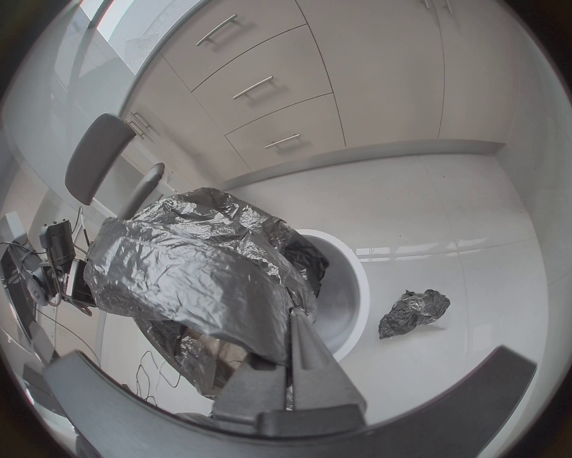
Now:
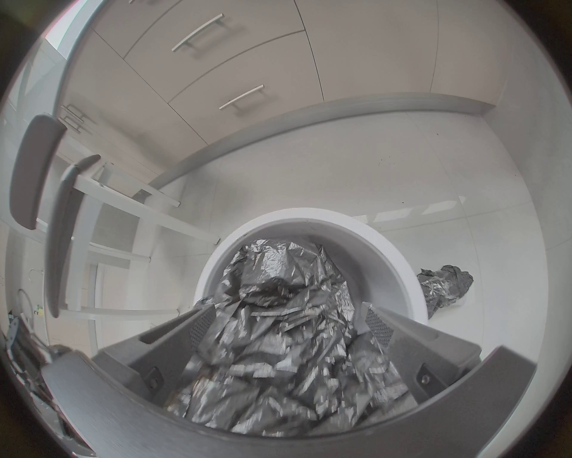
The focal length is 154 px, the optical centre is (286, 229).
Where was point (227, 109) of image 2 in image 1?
[270, 148]
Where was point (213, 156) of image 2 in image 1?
[254, 180]
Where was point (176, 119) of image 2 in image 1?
[230, 148]
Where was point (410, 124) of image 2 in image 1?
[419, 168]
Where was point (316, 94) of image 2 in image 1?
[340, 142]
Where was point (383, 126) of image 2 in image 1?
[395, 170]
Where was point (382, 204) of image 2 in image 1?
[382, 236]
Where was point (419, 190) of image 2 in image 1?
[417, 226]
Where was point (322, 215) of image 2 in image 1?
[320, 235]
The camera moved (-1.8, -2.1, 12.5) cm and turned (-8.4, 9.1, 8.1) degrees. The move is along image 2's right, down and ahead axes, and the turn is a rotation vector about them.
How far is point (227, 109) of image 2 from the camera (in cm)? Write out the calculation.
Match in image 1: (270, 148)
Lens distortion: too large to triangulate
Depth by eye ~ 40.1 cm
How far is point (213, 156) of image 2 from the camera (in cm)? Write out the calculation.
Match in image 1: (254, 180)
Lens distortion: too large to triangulate
Depth by eye ~ 65.5 cm
